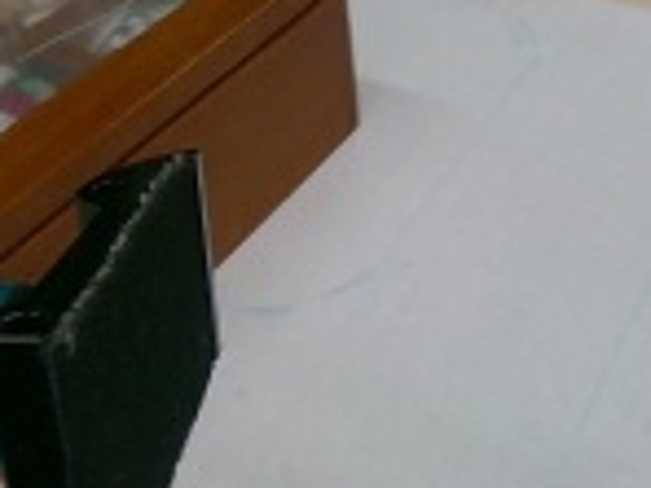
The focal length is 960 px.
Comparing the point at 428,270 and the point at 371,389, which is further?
the point at 428,270

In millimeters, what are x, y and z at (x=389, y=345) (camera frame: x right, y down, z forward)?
(17, 26, 250)

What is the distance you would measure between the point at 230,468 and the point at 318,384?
1.22 inches

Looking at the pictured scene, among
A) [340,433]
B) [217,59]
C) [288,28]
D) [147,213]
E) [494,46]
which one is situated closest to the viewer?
[147,213]

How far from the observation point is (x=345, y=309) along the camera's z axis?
26.1 centimetres

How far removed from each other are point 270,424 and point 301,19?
0.117 meters

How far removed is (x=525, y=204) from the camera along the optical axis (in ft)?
0.935

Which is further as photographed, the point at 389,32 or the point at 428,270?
the point at 389,32

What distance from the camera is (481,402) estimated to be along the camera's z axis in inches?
9.12

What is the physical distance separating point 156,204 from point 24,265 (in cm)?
13.2

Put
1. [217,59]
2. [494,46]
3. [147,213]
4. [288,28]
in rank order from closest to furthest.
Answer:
[147,213] → [217,59] → [288,28] → [494,46]

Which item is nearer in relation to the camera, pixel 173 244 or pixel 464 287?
pixel 173 244

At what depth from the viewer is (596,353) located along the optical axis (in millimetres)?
238

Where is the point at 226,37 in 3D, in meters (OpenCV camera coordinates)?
(-0.025, -0.054, 0.255)

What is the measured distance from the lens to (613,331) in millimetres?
243

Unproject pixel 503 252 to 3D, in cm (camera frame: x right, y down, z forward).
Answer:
(5.2, 0.3, 27.1)

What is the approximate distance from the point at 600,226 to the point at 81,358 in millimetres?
220

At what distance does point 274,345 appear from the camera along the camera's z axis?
25.4 centimetres

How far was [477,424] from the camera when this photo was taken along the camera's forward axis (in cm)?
22.7

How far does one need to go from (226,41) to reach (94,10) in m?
0.056

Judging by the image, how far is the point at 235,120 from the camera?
0.872 ft

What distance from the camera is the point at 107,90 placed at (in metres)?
0.241

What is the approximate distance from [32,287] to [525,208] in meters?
0.217
